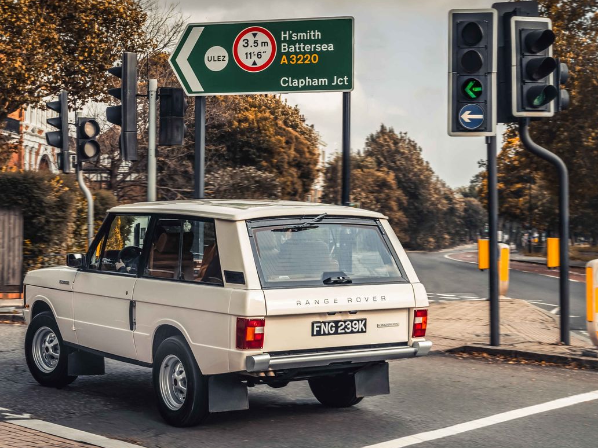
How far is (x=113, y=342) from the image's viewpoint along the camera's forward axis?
738cm

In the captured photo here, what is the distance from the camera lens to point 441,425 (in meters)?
6.91

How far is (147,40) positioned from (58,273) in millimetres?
22140

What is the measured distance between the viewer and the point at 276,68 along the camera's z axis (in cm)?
1168

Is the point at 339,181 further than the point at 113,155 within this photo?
Yes

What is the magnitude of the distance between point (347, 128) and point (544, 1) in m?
30.7

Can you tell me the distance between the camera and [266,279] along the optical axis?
20.4 feet

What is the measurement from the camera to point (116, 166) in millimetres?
29234

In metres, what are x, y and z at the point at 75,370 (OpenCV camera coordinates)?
(-2.12, 1.39, 8.20)

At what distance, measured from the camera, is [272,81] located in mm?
11639

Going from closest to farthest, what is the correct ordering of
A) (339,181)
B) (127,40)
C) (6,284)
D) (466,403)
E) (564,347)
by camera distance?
1. (466,403)
2. (564,347)
3. (6,284)
4. (127,40)
5. (339,181)

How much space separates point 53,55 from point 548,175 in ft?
80.7

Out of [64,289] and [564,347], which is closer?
[64,289]

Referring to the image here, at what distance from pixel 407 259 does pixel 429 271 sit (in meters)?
28.0

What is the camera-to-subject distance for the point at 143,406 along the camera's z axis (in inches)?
297

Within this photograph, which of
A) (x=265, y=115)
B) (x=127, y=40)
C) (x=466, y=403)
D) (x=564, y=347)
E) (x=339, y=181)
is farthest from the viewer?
(x=339, y=181)

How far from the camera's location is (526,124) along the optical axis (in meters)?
11.2

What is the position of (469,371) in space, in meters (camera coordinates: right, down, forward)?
(1.91, 1.65, 9.72)

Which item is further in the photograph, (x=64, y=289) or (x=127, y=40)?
(x=127, y=40)

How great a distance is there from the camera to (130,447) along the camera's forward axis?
19.4 ft

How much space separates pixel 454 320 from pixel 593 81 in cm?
2589

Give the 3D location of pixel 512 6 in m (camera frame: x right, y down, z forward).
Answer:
(2.75, -2.80, 11.19)

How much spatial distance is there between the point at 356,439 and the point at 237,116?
38.0 meters
